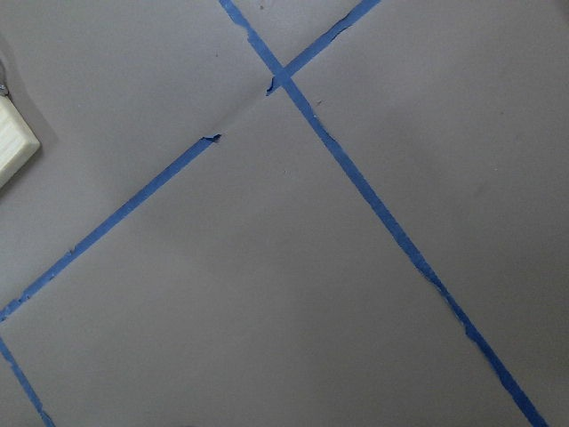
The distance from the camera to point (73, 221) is 39.6cm.
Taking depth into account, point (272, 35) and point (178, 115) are 10.7cm apart.
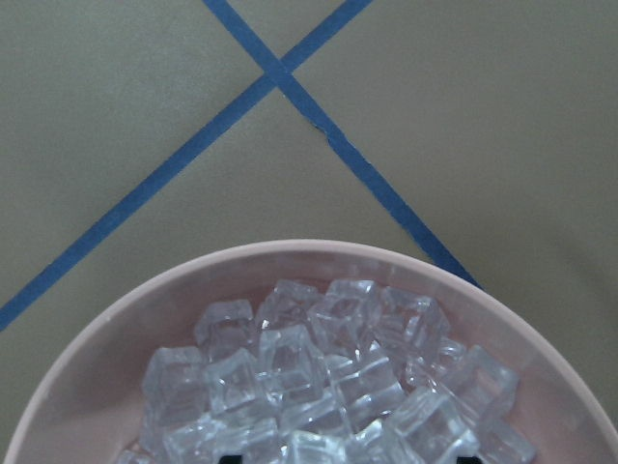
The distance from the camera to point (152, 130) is 24.7cm.
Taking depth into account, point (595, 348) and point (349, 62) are 19.0cm apart.
